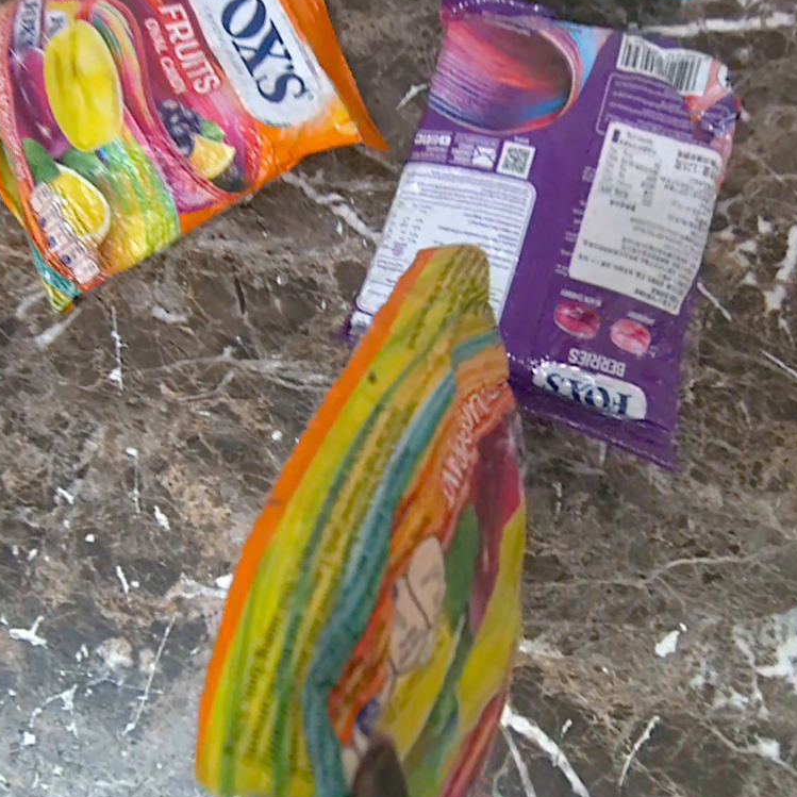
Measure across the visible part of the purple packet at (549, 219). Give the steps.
True span ≈ 11.9 cm
Edge pixels: (401, 176), (700, 264)
Apparent span = sqrt((700 - 401)^2 + (264 - 176)^2) = 312 px
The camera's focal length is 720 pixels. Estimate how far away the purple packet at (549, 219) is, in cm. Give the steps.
Distance from the camera = focal length * true span / apparent span = 720 * 11.9 / 312 = 27.5 cm
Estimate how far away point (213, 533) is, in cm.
28.9
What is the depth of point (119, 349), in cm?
30.4
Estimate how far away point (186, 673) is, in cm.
28.1
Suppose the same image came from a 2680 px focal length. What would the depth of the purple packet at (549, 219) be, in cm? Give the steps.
Distance from the camera = focal length * true span / apparent span = 2680 * 11.9 / 312 = 102.2 cm
